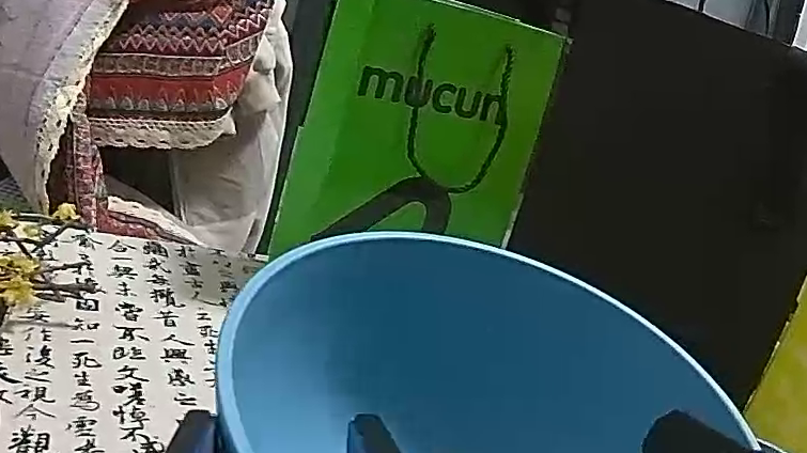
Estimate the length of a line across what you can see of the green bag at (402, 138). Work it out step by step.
Real size: about 19.2 cm
Endpoints: (307, 110), (525, 175)
Apparent size = sqrt((525 - 307)^2 + (175 - 110)^2) = 227 px
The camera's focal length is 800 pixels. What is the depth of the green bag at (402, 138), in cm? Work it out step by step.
Distance from the camera = focal length * real size / apparent size = 800 * 19.2 / 227 = 67.7 cm
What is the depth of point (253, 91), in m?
1.226
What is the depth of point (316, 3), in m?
2.166
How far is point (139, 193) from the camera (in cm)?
127.4
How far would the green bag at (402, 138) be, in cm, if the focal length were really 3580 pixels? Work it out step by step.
Distance from the camera = focal length * real size / apparent size = 3580 * 19.2 / 227 = 302.8 cm
